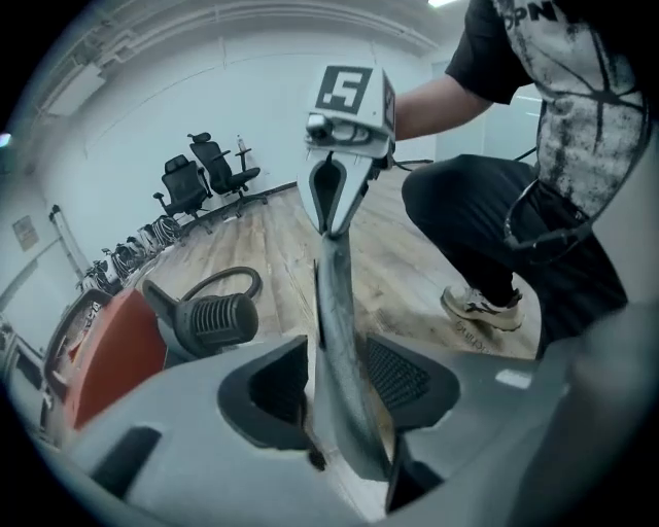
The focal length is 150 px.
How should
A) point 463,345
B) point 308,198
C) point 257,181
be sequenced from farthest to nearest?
1. point 257,181
2. point 463,345
3. point 308,198

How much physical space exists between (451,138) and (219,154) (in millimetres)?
4143

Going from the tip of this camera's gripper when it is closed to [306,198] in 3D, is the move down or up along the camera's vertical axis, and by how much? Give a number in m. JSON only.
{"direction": "up", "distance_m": 0.136}

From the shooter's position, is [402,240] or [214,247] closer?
[402,240]

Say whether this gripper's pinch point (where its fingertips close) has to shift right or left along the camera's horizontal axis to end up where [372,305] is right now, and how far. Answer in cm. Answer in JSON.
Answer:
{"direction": "right", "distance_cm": 13.0}

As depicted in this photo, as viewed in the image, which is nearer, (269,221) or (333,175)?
(333,175)

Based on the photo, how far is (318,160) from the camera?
0.569 ft

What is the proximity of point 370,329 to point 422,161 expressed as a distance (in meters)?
4.109

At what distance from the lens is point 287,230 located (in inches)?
44.82

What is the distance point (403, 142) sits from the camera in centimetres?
262.3

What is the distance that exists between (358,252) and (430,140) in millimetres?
3922

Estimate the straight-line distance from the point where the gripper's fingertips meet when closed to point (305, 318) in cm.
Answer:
47.4

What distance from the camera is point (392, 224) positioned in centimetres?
96.4

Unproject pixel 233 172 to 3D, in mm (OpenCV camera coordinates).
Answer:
(-1507, -1331, 1888)

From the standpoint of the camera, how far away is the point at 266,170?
2.094 meters

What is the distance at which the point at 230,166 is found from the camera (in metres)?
1.822

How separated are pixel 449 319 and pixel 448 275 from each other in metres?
0.222

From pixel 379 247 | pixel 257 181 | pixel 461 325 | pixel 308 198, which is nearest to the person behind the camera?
pixel 308 198

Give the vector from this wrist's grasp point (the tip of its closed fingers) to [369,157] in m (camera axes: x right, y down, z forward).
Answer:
(0.030, -0.169, 0.042)

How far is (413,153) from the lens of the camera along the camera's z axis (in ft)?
9.303

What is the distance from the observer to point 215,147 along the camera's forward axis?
1.471 metres

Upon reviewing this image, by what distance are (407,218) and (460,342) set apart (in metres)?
0.841

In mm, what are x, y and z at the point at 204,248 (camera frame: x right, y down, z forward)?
(-1209, -121, 1197)

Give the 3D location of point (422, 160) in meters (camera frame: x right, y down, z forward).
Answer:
(2.064, -2.385, 2.977)

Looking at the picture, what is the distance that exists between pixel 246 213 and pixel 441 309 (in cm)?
208.0

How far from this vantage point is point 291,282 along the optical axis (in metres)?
0.697

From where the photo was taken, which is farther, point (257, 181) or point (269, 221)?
point (257, 181)
